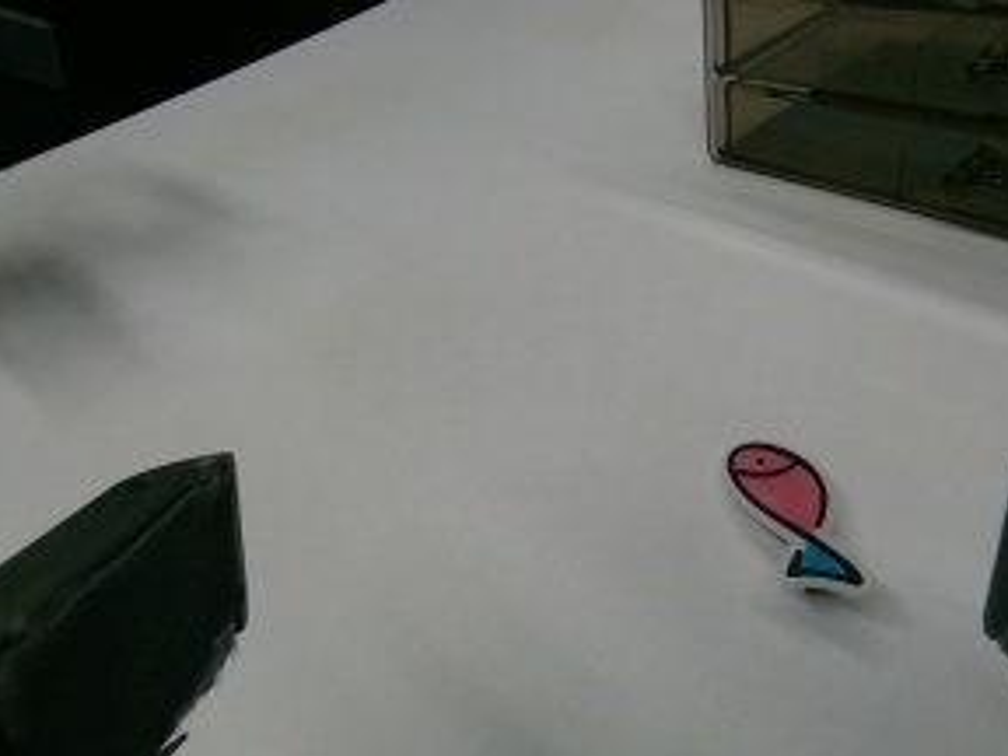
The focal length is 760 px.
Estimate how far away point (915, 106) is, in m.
0.242
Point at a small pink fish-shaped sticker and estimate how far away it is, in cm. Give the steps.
Position in the image: (778, 481)
Opposite edges: (772, 534), (828, 506)
Size in pixels = sqrt((828 - 772)^2 + (534 - 506)^2) = 63 px
Actual size: about 1.5 cm
Distance from the camera = focal length * actual size / size in pixels = 760 * 1.5 / 63 = 18.1 cm
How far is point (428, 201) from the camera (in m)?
0.348
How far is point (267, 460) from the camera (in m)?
0.239
